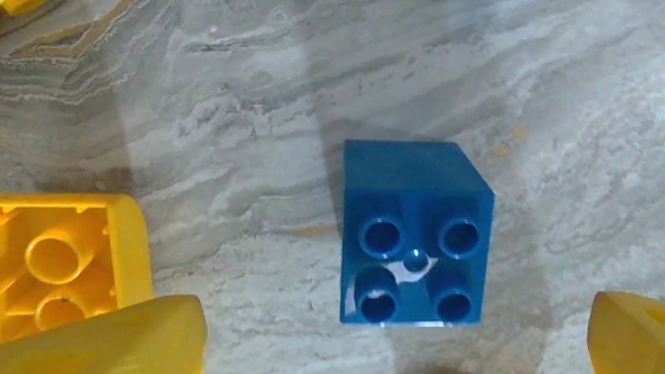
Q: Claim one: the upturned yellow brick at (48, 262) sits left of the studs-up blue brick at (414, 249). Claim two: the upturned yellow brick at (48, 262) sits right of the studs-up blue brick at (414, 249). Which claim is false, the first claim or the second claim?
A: the second claim
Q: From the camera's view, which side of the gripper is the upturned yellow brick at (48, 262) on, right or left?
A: left
